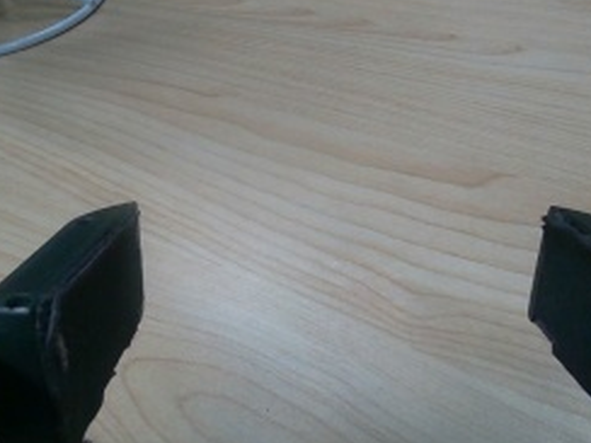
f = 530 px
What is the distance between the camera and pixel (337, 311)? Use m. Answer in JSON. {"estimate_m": 0.164}
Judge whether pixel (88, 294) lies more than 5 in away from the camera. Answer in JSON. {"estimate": false}
